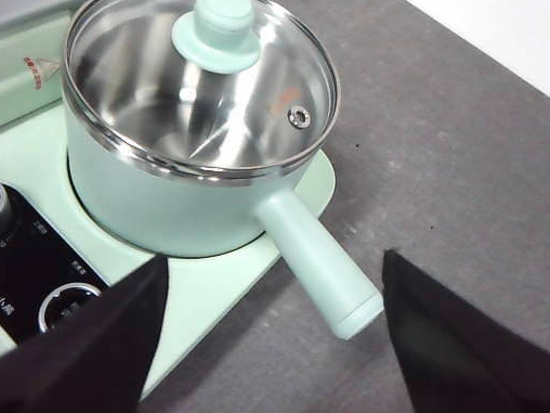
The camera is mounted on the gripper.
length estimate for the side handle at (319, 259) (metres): 0.082
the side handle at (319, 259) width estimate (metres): 0.028
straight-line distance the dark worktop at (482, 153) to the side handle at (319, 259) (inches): 13.8
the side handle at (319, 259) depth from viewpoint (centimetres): 25.1
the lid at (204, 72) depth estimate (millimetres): 263
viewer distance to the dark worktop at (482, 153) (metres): 0.532
